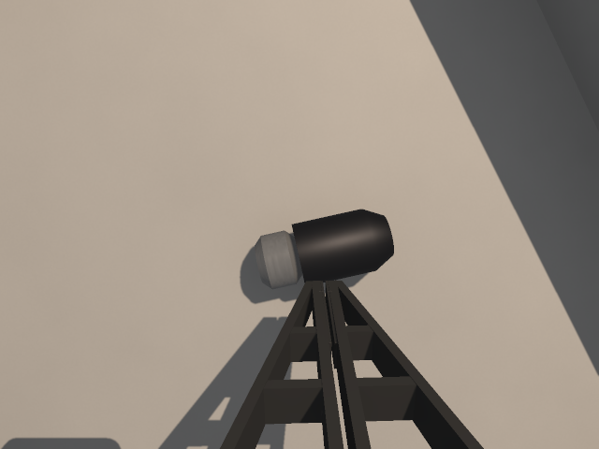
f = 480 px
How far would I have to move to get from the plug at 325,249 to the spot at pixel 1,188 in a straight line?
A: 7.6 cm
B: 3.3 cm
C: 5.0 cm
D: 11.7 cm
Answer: D: 11.7 cm
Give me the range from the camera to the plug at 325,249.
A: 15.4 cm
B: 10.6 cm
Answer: A: 15.4 cm
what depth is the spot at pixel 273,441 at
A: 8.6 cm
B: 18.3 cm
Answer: B: 18.3 cm
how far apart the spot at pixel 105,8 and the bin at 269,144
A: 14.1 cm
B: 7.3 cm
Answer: B: 7.3 cm
